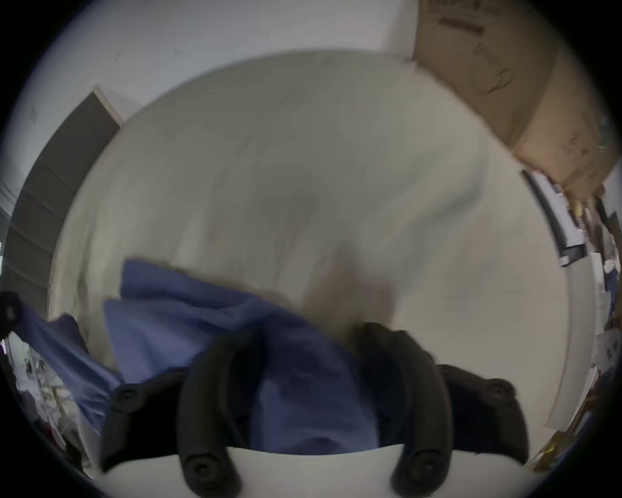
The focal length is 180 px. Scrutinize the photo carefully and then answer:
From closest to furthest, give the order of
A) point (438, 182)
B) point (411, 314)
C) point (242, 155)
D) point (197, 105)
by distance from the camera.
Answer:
point (411, 314)
point (438, 182)
point (242, 155)
point (197, 105)

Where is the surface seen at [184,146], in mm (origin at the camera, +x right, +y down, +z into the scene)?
(-150, -122, 163)

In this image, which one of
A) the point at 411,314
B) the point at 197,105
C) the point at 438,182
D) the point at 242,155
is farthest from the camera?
the point at 197,105

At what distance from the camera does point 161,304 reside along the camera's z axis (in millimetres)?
103

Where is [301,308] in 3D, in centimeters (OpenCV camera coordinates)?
(-0.5, 3.2, 9.7)

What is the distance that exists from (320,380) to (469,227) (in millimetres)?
142

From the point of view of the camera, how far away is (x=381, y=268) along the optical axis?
9.9 cm

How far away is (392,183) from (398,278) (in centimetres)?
6.7

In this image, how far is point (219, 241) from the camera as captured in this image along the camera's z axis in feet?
0.370

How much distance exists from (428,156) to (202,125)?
0.844ft

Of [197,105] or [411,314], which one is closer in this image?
[411,314]

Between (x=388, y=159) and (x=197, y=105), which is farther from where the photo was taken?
(x=197, y=105)

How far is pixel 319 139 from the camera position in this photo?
13.9cm

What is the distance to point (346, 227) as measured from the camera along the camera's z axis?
10.9cm

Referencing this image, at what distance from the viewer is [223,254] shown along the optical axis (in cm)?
10.9

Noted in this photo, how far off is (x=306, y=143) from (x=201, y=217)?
103 mm

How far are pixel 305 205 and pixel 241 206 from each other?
0.148 feet

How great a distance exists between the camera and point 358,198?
0.115 metres

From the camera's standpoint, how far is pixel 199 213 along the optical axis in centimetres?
12.3

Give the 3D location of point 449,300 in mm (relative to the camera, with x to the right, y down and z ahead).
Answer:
(85, 31, 89)

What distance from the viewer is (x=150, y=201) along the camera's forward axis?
0.138 m

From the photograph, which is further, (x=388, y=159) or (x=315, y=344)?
(x=388, y=159)

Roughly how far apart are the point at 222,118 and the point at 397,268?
24.8 cm
